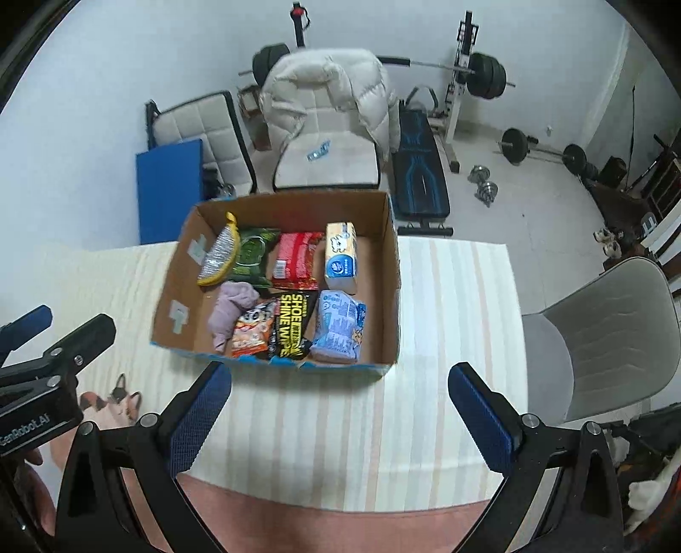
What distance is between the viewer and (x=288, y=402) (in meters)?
0.364

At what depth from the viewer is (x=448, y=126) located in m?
1.476

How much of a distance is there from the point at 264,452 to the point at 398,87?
207.4 cm

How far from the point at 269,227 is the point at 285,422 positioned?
1.068 feet

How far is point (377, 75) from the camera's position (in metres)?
0.814

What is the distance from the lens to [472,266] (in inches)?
16.99

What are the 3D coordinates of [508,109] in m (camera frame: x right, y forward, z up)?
(1.362, 1.398, 1.433)

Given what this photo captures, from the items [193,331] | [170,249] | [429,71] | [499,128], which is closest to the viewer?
[193,331]

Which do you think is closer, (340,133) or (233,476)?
(233,476)

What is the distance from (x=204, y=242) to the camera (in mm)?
436

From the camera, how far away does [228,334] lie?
0.378 m

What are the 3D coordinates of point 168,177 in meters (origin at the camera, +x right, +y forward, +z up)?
(-0.636, 0.772, 0.418)

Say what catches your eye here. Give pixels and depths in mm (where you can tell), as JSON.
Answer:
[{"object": "grey chair", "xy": [605, 340]}, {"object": "open cardboard box", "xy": [390, 272]}, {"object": "pale blue pack", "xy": [339, 326], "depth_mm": 348}, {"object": "mauve cloth", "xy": [230, 311], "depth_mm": 369}]

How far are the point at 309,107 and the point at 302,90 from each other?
93mm

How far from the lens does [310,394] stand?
0.367 m

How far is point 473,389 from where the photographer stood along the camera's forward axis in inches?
3.36

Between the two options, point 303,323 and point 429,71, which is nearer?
point 303,323

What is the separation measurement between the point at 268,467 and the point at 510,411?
377 millimetres
